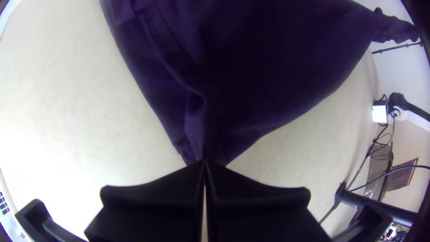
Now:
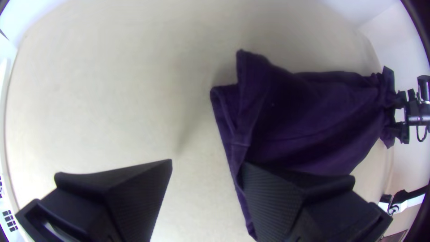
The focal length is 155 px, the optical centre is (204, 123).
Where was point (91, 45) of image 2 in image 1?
out of view
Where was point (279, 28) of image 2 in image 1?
out of view
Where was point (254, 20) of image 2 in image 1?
out of view
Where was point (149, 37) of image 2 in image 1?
out of view
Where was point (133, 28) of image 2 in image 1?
out of view
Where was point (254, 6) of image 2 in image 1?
out of view
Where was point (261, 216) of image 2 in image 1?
on the gripper
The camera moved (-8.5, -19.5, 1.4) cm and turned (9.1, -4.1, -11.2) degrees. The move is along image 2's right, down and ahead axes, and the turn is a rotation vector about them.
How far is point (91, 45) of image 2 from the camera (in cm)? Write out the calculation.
Same point in image 1: out of view, so can't triangulate
Depth by eye ~ 12.1 cm
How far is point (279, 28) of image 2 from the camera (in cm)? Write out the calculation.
Same point in image 1: out of view, so can't triangulate
Depth by eye ~ 16.2 cm
